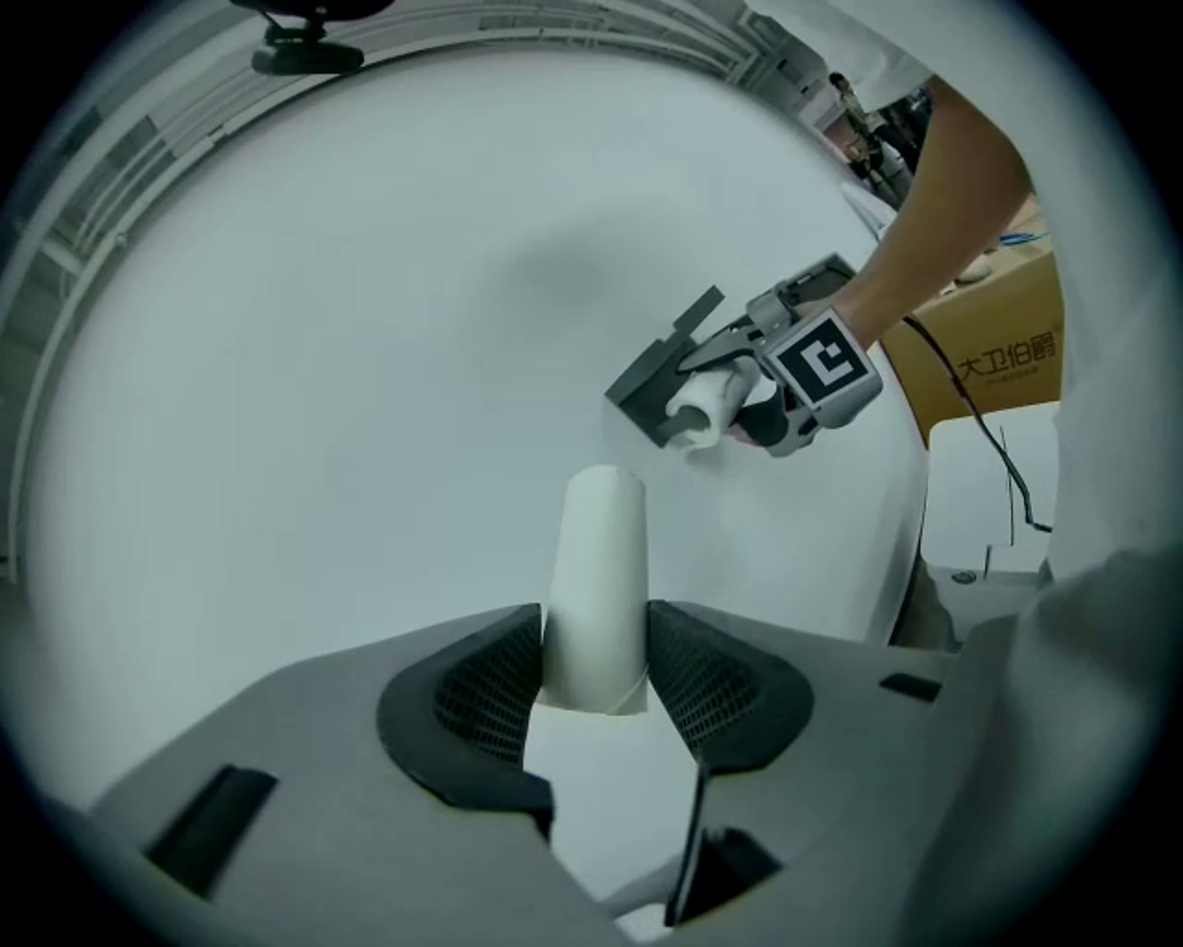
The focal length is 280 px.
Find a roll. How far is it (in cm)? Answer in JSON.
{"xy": [597, 609], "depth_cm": 9.3}
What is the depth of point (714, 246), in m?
0.43
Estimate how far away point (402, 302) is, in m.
0.28
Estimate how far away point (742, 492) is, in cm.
37.4
